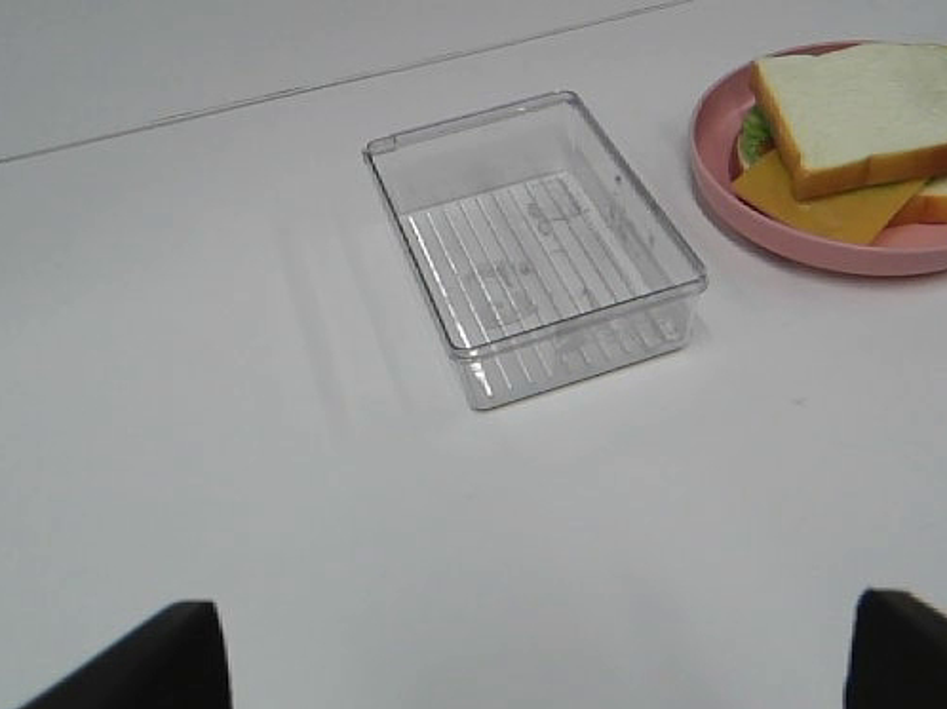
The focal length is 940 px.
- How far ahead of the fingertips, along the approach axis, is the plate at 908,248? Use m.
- approx. 0.388 m
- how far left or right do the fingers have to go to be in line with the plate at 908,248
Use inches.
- 7.9 in right
